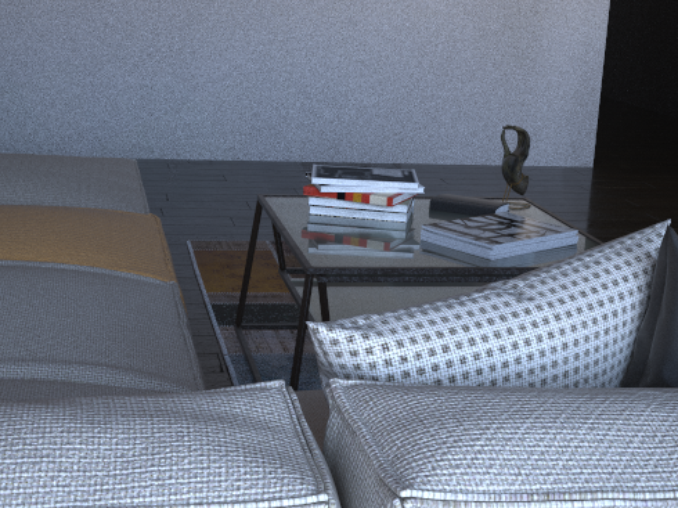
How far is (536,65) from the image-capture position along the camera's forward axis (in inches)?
249

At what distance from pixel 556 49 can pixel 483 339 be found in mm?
5274

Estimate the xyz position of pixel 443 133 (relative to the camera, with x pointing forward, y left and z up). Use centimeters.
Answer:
(632, -54, 62)

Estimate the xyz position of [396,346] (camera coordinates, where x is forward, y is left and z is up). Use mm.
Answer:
(1231, -57, -93)

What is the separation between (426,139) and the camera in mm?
6308

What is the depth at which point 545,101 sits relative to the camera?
639 centimetres

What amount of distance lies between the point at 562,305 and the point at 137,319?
42.3 inches

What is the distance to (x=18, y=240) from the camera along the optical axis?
8.60ft

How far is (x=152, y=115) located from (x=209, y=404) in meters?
5.03

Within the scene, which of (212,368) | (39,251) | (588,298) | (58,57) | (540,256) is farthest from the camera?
(58,57)

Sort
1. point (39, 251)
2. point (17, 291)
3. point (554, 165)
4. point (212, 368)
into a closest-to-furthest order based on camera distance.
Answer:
1. point (17, 291)
2. point (39, 251)
3. point (212, 368)
4. point (554, 165)

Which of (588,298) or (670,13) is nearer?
(588,298)

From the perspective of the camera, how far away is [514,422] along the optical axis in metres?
1.06

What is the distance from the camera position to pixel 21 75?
583 cm

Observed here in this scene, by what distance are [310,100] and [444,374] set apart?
4.98 metres

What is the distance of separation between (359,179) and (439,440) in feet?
6.71

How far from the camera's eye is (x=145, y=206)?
11.0ft

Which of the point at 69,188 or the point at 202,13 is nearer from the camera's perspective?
the point at 69,188

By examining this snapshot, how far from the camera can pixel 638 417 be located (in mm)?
1107

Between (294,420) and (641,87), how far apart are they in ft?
28.5

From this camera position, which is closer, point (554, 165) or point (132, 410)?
point (132, 410)

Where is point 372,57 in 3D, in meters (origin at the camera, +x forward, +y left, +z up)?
(6.15, -0.17, 0.99)

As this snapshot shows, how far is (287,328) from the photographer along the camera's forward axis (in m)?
3.41
